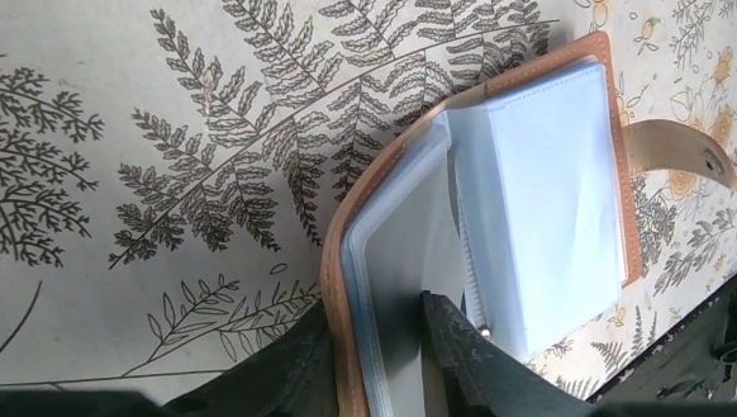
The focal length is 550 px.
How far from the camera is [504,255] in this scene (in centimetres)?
18.0

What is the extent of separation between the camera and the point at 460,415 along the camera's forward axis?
2.83 inches

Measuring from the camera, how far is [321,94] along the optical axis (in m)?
0.143

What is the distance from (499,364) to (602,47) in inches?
5.94

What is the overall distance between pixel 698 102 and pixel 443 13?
0.624 ft

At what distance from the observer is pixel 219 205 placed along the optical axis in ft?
0.433

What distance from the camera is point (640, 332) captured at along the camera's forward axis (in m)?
0.297

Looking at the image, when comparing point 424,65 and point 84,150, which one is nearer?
point 84,150

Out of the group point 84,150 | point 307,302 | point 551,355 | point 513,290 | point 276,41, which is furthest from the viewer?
point 551,355

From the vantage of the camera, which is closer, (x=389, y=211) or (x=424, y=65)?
(x=389, y=211)

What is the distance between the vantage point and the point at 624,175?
21.1 centimetres

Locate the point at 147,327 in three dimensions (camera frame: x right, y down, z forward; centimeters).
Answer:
(-5.1, 2.8, 12.7)

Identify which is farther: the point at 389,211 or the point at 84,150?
the point at 389,211

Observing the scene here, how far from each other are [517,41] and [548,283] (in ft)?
0.277

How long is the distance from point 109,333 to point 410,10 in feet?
0.372

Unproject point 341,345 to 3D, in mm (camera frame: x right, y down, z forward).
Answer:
(-6, 31, 122)

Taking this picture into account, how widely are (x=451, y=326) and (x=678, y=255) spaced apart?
25.3 centimetres

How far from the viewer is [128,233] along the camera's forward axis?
12.1 centimetres

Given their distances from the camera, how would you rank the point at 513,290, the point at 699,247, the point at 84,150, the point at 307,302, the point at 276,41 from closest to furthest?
the point at 84,150 → the point at 276,41 → the point at 307,302 → the point at 513,290 → the point at 699,247

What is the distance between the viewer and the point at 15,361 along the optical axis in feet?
0.368

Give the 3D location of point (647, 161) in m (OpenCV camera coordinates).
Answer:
(0.120, -0.020, 0.229)

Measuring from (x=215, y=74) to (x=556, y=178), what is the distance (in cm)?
11.6

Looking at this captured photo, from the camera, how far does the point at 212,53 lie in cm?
12.4
